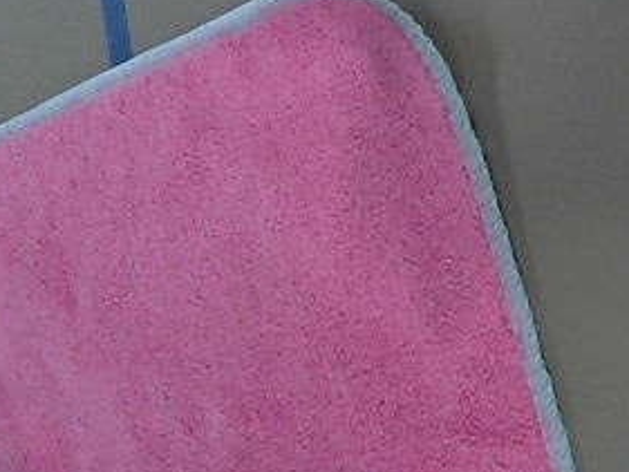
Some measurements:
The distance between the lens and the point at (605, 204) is 232 mm.
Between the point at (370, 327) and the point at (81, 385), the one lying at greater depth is the point at (81, 385).
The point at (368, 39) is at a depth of 263 mm.
